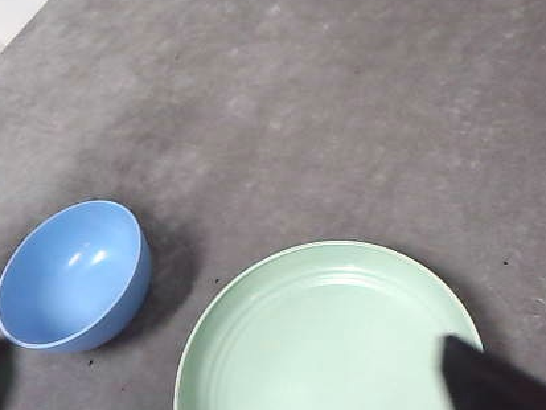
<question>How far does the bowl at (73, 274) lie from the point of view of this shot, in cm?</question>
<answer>Maybe 52 cm.</answer>
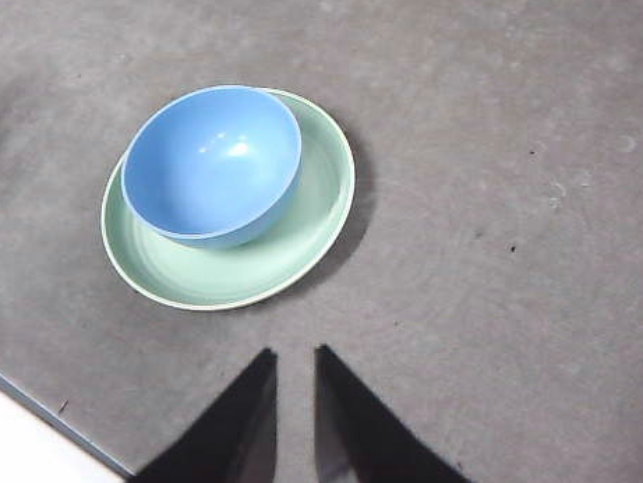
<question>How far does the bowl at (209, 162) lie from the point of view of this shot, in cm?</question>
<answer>Maybe 49 cm.</answer>
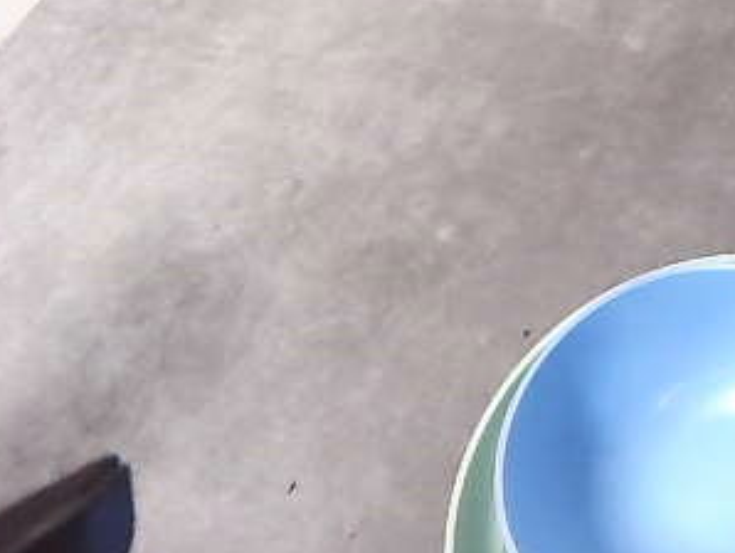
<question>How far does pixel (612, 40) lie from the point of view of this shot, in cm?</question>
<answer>Maybe 54 cm.</answer>
